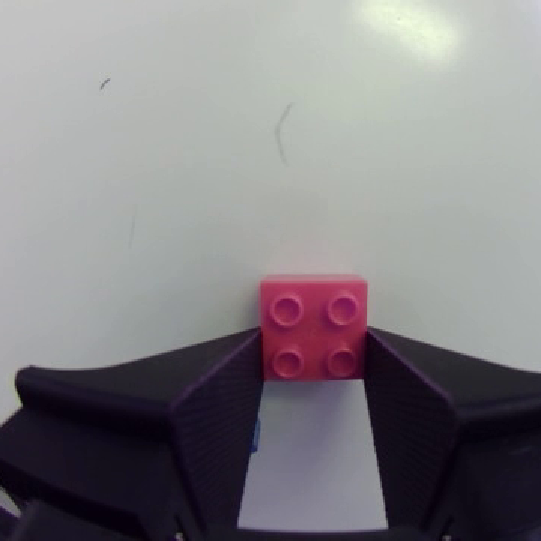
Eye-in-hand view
camera to the small red brick distance pls
Answer in centimetres. Use a full sentence.
The small red brick appears at a camera distance of 9.8 cm.
How wide does the small red brick measure (centimetres)? Use a full sentence.
From the image, the width of the small red brick is estimated at 3.1 cm.
